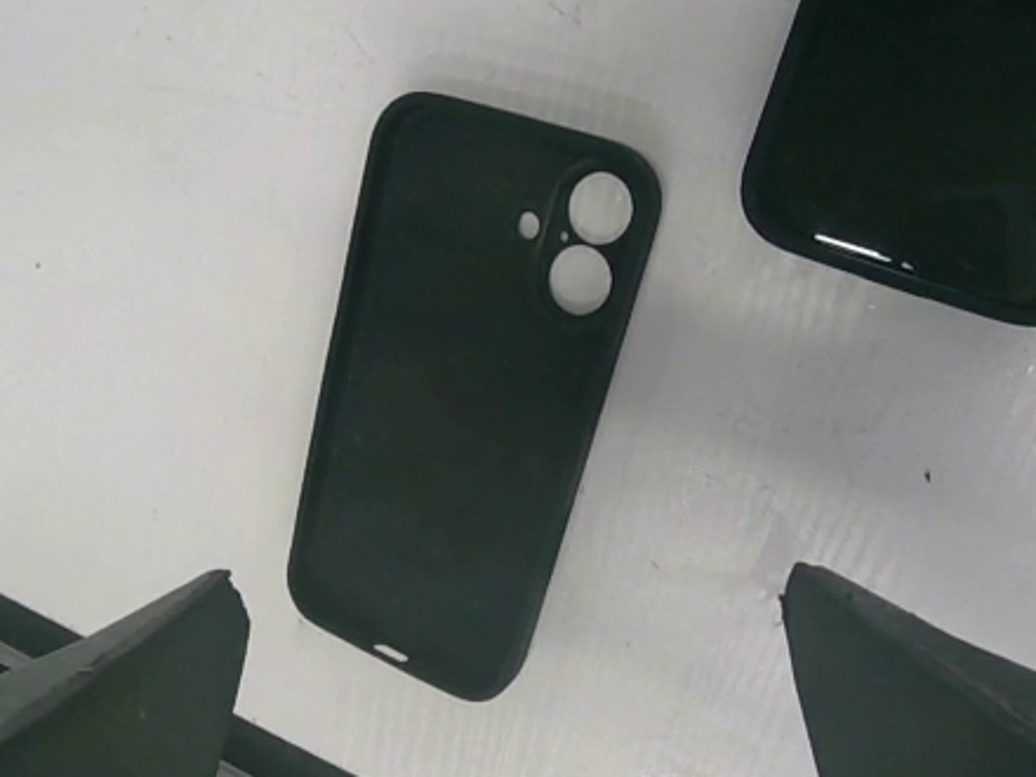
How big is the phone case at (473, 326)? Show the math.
Physical size ~ 15.3 cm
Opposite edges: (381, 655), (532, 120)
Size in the image = sqrt((532 - 381)**2 + (655 - 120)**2) = 556 px
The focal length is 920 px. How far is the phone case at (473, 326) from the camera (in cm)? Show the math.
Distance from the camera = focal length * physical size / size in the image = 920 * 15.3 / 556 = 25.3 cm
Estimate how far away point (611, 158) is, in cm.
21.6
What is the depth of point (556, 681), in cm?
25.4
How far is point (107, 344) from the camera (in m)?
0.292
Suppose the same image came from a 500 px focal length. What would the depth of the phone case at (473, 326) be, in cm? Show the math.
Distance from the camera = focal length * physical size / size in the image = 500 * 15.3 / 556 = 13.8 cm
